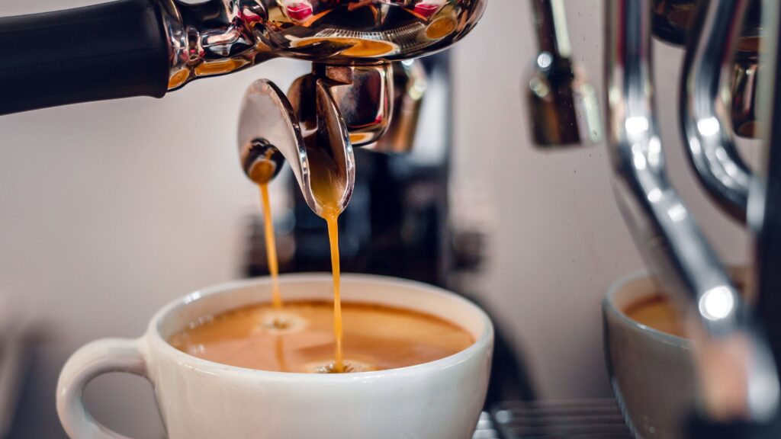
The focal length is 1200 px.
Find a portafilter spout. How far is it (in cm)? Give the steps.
Position in the image: (293, 140)
Opposite edges: (241, 104), (354, 183)
Span in the image = sqrt((354 - 241)**2 + (183 - 104)**2) = 138 px
Real span ~ 3.2 cm
Distance = focal length * real span / span in the image = 1200 * 3.2 / 138 = 27.8 cm
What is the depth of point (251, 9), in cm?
26.3
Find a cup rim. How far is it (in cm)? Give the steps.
Position in the image: (298, 376)
Opposite edges: (145, 335), (492, 329)
Span in the image = sqrt((492 - 145)**2 + (335 - 329)**2) = 347 px
Real span ~ 8.9 cm
Distance = focal length * real span / span in the image = 1200 * 8.9 / 347 = 30.8 cm
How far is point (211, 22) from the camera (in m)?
0.26
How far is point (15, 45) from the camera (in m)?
0.25
